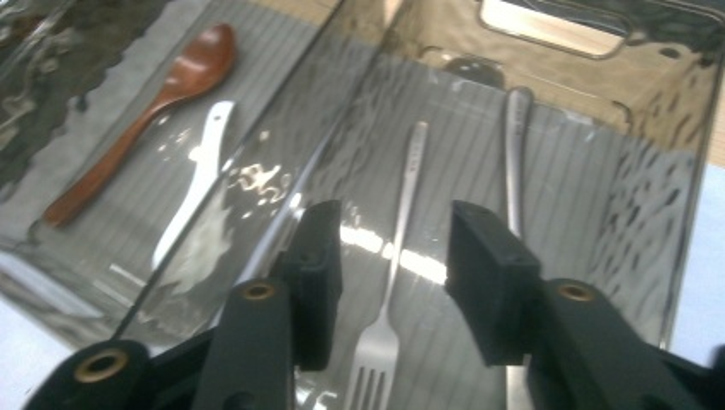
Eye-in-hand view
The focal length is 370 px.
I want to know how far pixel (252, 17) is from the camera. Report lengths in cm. ~29.2cm
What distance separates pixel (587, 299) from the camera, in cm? ~6.7cm
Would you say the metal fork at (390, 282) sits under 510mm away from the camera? yep
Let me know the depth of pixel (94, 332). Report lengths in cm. ~16.6cm
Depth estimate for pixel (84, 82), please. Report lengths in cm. ~25.7cm
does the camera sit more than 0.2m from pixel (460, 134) yep
